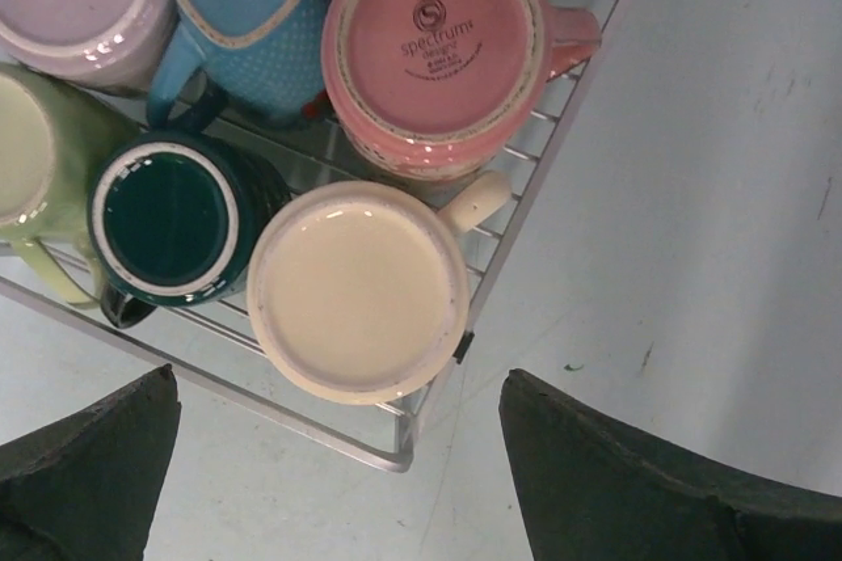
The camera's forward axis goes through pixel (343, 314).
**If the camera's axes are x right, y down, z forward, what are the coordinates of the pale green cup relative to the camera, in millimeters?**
(-150, -81, 258)

